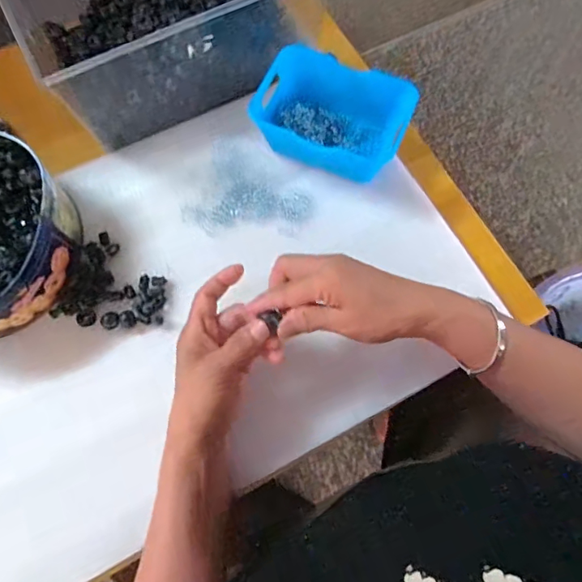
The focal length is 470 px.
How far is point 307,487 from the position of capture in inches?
35.92

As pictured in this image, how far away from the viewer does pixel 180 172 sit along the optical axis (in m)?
0.513

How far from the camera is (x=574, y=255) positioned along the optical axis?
1011 mm

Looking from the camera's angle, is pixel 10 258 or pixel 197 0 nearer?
pixel 10 258

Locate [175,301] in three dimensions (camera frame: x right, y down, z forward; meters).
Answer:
(-0.114, 0.007, 0.473)

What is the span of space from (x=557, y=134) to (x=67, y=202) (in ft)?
3.526

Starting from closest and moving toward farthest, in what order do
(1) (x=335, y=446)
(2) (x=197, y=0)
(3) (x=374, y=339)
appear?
(3) (x=374, y=339)
(2) (x=197, y=0)
(1) (x=335, y=446)

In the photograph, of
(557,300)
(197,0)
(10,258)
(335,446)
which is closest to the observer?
(10,258)

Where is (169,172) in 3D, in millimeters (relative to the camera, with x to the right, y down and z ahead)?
(-135, -134, 514)

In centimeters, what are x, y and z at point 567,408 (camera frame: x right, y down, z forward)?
(20.7, 8.6, 36.4)

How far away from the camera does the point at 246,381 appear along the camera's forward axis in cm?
44.1

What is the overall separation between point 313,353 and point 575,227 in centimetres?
86.1

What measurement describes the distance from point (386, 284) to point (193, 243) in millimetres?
222

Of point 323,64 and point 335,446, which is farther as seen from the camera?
point 335,446

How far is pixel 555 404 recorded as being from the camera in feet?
1.208

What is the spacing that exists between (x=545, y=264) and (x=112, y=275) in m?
0.896

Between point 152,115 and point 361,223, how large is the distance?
0.254 meters

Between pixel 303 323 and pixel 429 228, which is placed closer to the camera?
pixel 303 323

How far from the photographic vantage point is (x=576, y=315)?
0.759 m

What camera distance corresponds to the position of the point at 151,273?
477 millimetres

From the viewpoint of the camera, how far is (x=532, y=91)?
108.5 centimetres

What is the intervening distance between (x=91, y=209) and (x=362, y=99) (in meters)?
0.313

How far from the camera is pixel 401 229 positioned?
1.628ft
